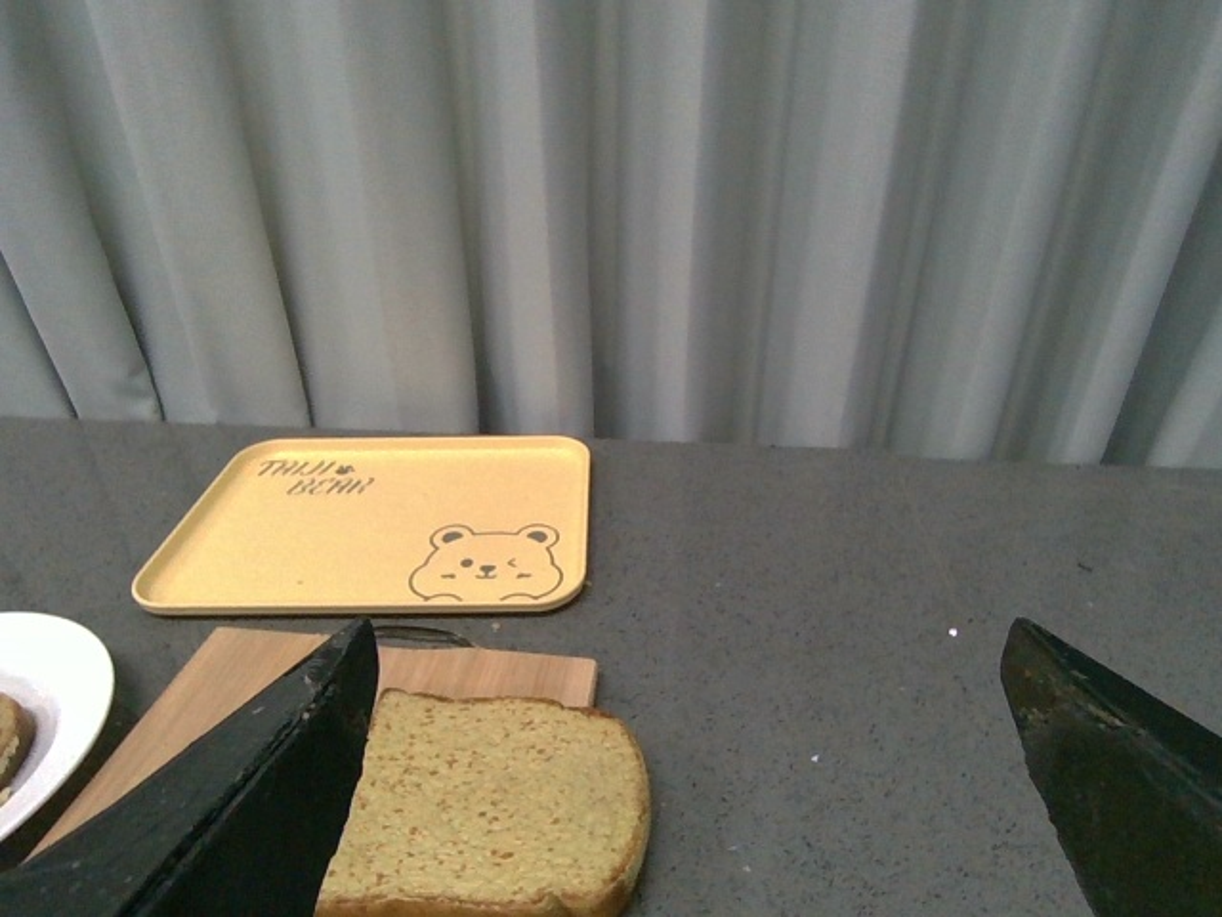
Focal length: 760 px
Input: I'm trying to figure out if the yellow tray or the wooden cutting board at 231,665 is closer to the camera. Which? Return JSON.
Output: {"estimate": "wooden cutting board"}
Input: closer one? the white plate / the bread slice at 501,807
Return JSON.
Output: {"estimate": "bread slice"}
